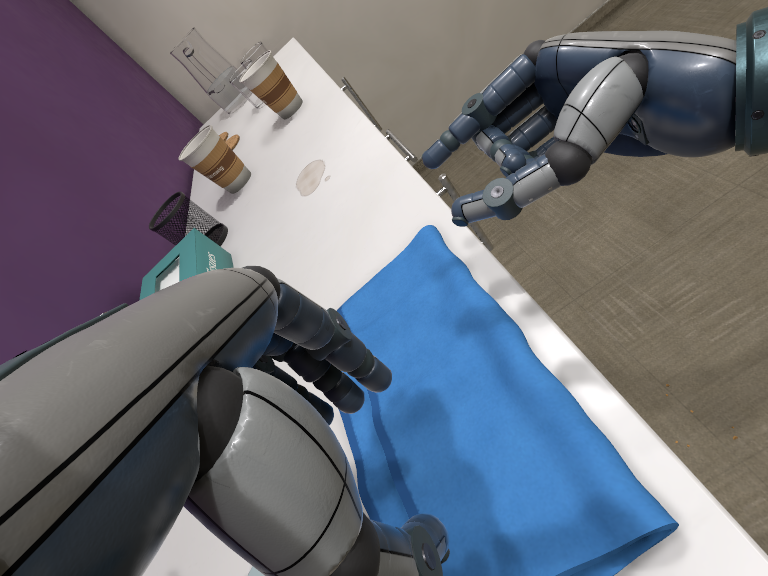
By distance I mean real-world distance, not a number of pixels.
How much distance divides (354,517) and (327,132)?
72.1 cm

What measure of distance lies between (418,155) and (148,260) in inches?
55.08

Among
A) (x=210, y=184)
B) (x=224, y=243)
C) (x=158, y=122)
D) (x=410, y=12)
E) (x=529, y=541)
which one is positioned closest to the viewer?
(x=529, y=541)

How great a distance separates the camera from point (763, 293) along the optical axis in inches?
35.86

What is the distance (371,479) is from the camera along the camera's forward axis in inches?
11.50

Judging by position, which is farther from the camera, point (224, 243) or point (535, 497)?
point (224, 243)

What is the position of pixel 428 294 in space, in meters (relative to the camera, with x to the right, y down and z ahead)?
(0.039, 0.006, 0.357)

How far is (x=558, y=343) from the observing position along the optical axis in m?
0.278

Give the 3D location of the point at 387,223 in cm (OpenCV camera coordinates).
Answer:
(0.4, -7.4, 47.0)

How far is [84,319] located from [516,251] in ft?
3.913

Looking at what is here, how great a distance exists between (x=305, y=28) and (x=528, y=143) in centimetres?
149.7

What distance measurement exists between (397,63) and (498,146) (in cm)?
158.9

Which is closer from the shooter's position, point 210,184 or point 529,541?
point 529,541

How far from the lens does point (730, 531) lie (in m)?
0.186

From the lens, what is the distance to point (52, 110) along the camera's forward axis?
792 mm

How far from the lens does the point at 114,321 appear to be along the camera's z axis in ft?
0.254

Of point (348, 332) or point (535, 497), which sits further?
point (535, 497)

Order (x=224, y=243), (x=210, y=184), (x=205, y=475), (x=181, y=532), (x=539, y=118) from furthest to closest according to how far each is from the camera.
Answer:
(x=210, y=184) → (x=224, y=243) → (x=181, y=532) → (x=539, y=118) → (x=205, y=475)

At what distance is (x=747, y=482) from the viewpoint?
2.515 ft

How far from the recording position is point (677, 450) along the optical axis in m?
0.850

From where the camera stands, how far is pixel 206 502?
74 mm

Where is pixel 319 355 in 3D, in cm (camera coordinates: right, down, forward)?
(-2.6, 2.7, 16.3)

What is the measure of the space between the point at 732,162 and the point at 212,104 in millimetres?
1665
